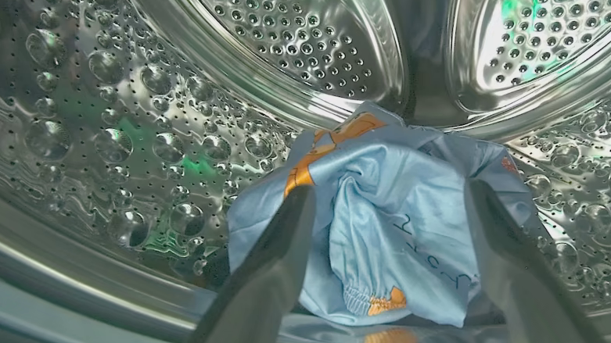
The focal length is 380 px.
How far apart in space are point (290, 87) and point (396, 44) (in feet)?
0.36

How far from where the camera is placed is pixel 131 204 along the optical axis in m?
0.29

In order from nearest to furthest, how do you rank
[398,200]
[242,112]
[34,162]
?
1. [398,200]
2. [34,162]
3. [242,112]

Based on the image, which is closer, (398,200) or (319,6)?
(398,200)

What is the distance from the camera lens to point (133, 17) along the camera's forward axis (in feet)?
1.06

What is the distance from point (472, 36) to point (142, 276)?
316 millimetres

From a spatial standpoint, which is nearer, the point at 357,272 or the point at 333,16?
the point at 357,272

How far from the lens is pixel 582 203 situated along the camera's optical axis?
0.878 ft

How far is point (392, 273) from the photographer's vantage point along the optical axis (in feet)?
0.60

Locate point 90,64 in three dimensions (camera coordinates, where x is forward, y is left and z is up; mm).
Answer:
(298, 152, 77)

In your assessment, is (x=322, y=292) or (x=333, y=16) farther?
(x=333, y=16)

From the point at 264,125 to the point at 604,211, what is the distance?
0.30 m

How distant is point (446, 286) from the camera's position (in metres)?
0.18

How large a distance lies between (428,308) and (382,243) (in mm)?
37

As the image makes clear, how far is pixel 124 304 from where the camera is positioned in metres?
0.17

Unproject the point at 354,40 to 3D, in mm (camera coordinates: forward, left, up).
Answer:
(353, -45, 124)

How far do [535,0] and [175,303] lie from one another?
1.124 feet

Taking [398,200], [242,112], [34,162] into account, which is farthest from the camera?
[242,112]

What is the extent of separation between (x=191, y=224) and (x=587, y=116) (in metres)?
0.34

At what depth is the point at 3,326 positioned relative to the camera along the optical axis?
146 millimetres

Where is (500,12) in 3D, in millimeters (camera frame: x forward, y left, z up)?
(307, -171, 142)

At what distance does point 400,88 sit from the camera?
0.37 metres

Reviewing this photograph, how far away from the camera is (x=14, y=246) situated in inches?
6.18
